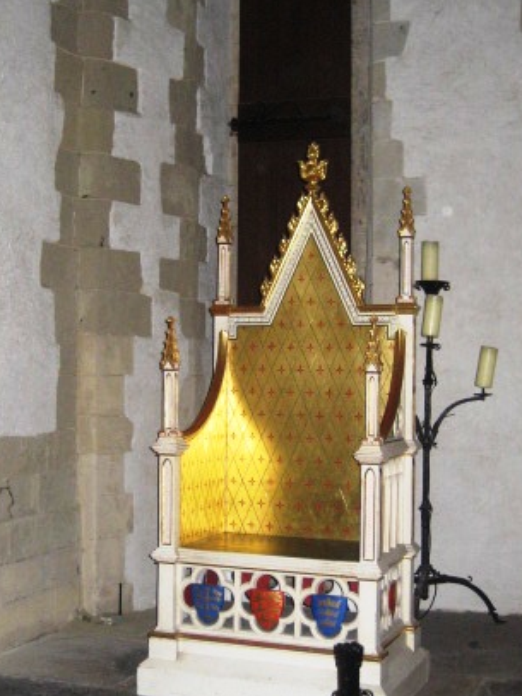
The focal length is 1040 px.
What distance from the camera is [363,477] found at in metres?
3.50

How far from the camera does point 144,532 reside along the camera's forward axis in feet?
16.0

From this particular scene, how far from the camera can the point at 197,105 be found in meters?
5.42

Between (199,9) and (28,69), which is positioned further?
(199,9)

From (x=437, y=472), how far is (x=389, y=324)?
49.6 inches

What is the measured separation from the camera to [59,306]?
454cm

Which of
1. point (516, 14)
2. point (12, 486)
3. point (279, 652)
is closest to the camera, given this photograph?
point (279, 652)

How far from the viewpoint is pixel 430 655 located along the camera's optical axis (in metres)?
4.17

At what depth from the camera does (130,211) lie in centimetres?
484

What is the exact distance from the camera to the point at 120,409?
4.76 metres

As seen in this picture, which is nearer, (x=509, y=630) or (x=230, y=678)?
(x=230, y=678)

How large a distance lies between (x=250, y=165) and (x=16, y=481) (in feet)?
8.05

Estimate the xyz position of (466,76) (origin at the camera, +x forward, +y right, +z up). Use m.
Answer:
(5.07, 1.01, 1.33)

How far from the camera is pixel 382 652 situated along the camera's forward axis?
135 inches

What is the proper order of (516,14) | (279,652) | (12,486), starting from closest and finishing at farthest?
(279,652), (12,486), (516,14)

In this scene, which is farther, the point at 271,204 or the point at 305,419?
the point at 271,204

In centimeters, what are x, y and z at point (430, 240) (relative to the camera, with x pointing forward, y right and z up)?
(508, 83, 53)

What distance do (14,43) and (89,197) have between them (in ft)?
2.52

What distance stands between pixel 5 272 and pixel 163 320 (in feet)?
3.56

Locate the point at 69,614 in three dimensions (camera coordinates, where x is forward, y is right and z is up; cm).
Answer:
(463, -85, -119)

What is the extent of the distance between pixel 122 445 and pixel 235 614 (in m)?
1.36

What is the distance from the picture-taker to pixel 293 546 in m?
3.94

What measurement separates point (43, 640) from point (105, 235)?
178 centimetres
